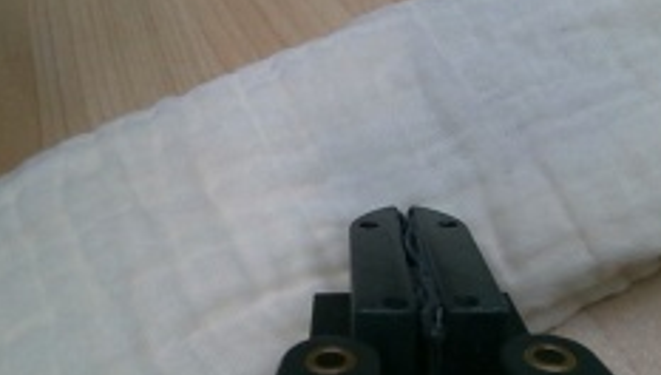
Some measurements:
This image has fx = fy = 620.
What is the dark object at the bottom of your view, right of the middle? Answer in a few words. Your black gripper fingers
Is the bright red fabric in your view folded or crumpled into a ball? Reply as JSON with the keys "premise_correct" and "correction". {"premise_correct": false, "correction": "The fabric is white, not bright red; it is laid out in a long folded strip."}
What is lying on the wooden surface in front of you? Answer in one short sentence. A white cloth is lying on the wooden surface.
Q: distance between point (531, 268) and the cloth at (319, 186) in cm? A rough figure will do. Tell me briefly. Just about 4 cm.
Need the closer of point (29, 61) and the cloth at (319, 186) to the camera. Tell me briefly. Pretty sure it's the cloth at (319, 186).
